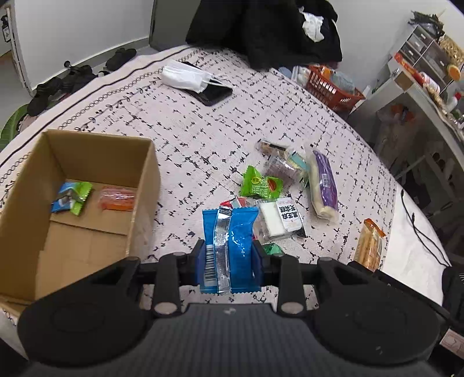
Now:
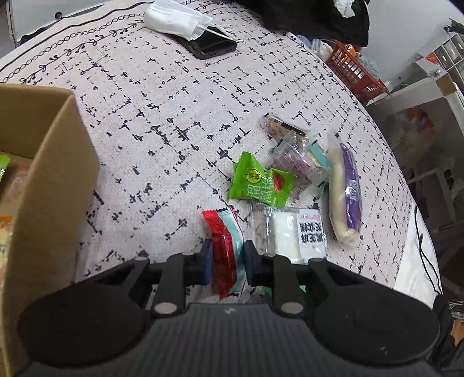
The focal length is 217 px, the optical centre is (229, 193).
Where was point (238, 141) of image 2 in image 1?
[242, 161]
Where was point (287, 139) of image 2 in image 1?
[273, 154]
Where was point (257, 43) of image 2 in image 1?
[247, 84]
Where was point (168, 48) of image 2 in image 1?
[184, 100]
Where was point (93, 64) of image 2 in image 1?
[133, 117]
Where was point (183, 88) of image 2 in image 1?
[201, 130]
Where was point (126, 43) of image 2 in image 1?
[153, 98]
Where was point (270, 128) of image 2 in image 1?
[263, 149]
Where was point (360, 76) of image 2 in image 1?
[333, 92]
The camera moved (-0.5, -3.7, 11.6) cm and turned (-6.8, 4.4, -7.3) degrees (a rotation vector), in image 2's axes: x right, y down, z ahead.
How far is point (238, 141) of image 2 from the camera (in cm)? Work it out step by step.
Same point in image 1: (242, 161)
Lens distortion: small
Corrected for the turn = (242, 161) rotated by (6.8, -4.4, 7.3) degrees = (231, 135)
Disparity in x = 231 - 238 = -7 px, too small to triangulate
Depth by eye ≈ 22.6 cm
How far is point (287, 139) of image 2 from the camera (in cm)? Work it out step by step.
Same point in image 1: (273, 154)
Lens distortion: small
Corrected for the turn = (273, 154) rotated by (6.8, -4.4, 7.3) degrees = (263, 133)
Disparity in x = 263 - 287 = -24 px
Pixels from centre = 263 - 229 = 34 px
Depth = (focal length · move right - pixels from centre · move ahead) / disparity = (217 · (-0.5) - 34 · 11.6) / (-24) = (-108.5 - 394.4) / (-24) = -502.9 / (-24) = 21.0 cm
